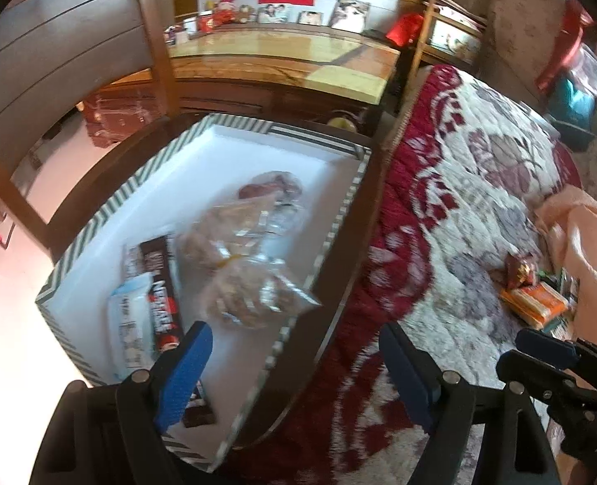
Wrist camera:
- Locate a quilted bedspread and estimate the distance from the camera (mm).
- x=483, y=187, 330 mm
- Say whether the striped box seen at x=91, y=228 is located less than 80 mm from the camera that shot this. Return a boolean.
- false
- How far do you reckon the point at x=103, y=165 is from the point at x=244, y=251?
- Somewhere around 337 mm.
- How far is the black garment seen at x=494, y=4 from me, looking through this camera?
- No black garment in view, so I can't say.
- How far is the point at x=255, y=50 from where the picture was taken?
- Roughly 627 mm.
